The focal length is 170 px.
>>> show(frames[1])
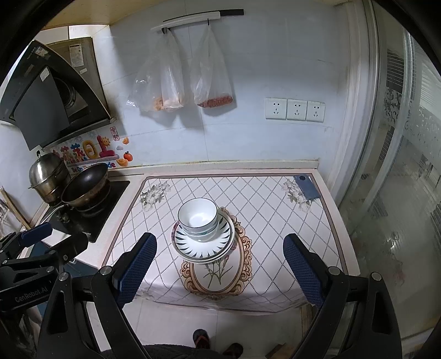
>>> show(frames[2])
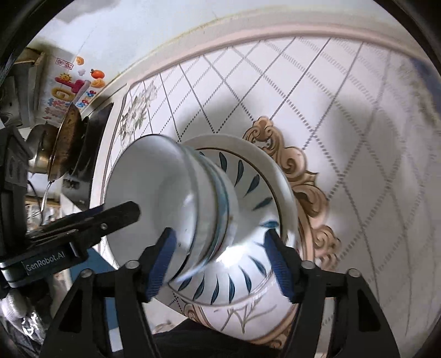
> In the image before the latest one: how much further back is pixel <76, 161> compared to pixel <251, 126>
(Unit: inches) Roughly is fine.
Pixel <76, 161> is farther by 7 in.
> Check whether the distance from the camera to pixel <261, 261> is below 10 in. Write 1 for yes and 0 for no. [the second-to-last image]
0
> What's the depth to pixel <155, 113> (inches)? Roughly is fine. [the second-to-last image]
I'd estimate 26 in.
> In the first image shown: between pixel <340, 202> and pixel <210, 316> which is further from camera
Looks like pixel <210, 316>.
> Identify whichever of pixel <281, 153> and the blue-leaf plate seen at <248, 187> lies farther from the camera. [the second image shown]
Probably pixel <281, 153>.
